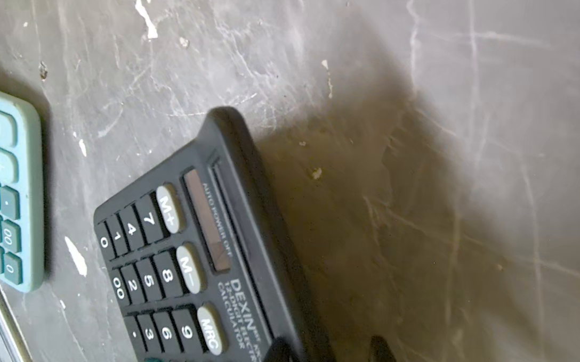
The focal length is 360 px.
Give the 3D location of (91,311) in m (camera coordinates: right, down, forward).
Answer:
(-0.121, 0.074, 0.240)

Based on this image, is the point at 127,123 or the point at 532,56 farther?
the point at 127,123

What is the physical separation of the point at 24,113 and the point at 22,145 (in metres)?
0.018

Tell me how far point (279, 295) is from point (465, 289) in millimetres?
58

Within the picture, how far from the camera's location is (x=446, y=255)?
111mm

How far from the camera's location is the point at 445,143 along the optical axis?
0.343ft

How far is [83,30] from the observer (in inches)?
7.67

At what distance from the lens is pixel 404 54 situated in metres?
0.106

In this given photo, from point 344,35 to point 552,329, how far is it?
103 millimetres

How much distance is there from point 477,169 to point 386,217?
0.107 ft

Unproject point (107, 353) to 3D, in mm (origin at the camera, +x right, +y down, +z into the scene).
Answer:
(-109, 96, 237)

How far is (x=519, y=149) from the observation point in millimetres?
94

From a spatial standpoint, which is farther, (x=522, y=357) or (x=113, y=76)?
(x=113, y=76)

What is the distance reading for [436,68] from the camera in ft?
0.334

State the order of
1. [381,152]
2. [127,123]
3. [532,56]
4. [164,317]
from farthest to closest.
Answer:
[127,123], [164,317], [381,152], [532,56]

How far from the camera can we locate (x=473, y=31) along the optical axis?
94 mm

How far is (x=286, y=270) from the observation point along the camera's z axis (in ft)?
0.339

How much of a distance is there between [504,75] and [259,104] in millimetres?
85

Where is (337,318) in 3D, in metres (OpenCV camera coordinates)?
(0.019, 0.048, 0.139)

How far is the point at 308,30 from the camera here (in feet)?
0.401

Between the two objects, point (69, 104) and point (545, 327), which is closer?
point (545, 327)

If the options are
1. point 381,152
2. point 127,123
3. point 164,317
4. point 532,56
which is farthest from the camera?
point 127,123

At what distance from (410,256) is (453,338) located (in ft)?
0.088
